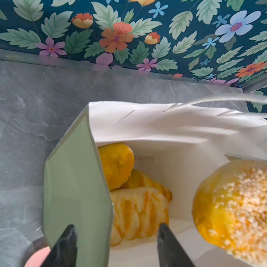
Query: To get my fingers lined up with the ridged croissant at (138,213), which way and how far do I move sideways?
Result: 2.9 centimetres right
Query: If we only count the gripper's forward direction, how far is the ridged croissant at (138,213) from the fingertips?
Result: 11.6 centimetres
